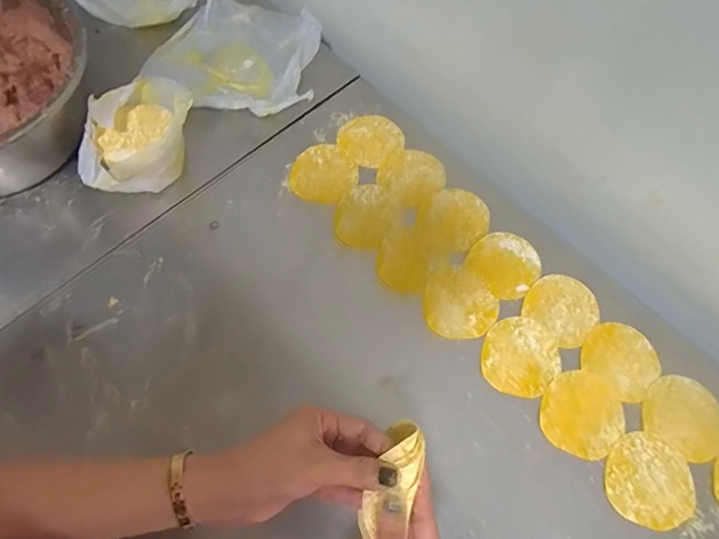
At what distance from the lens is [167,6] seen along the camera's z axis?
0.645 meters

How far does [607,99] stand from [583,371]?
0.294 meters

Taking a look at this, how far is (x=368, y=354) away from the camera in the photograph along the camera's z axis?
53.0 cm

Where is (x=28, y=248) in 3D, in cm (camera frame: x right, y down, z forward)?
(-37.4, -2.3, 55.0)

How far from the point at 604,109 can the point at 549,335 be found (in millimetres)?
254

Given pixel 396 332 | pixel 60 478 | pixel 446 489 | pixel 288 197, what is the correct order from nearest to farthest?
pixel 60 478 → pixel 446 489 → pixel 396 332 → pixel 288 197

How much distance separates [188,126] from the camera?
24.55 inches

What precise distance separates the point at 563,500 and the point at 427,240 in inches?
11.42

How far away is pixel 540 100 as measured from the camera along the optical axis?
60.9 centimetres

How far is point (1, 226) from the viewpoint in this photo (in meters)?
0.553

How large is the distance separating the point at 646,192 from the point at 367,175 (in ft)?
0.988

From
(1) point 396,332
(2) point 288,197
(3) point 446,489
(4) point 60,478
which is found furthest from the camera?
(2) point 288,197

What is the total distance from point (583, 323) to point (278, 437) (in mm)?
366

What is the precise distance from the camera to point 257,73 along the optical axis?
2.208 ft

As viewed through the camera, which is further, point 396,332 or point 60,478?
point 396,332

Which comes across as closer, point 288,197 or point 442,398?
point 442,398

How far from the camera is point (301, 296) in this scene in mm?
547

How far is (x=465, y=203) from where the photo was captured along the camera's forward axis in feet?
1.987

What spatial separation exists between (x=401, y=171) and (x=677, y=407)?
38.2 cm

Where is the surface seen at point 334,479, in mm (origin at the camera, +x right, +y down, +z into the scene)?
(-17, 140, 339)

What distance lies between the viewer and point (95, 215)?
56.8 cm

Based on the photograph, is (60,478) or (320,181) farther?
(320,181)

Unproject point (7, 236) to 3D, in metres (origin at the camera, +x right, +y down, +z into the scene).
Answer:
(-0.401, -0.038, 0.552)
